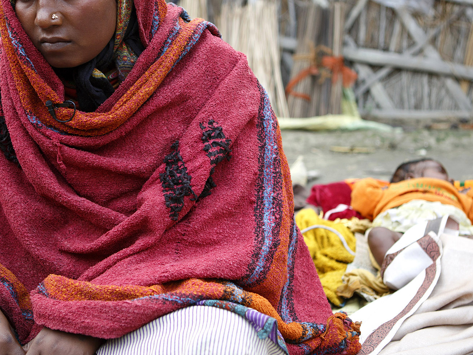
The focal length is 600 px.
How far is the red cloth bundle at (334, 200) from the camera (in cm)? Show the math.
Edge pixels: (311, 188), (362, 217)
True size ≈ 31.0 cm
Size in pixels = √((362 − 311)² + (217 − 188)²) = 59 px
Depth = focal length × true size ÷ size in pixels = 600 × 31.0 ÷ 59 = 315.3 cm
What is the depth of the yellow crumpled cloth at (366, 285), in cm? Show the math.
Edge pixels: (341, 284), (391, 291)
True size ≈ 19.3 cm
Size in pixels = √((391 − 341)² + (291 − 284)²) = 50 px
Depth = focal length × true size ÷ size in pixels = 600 × 19.3 ÷ 50 = 231.6 cm
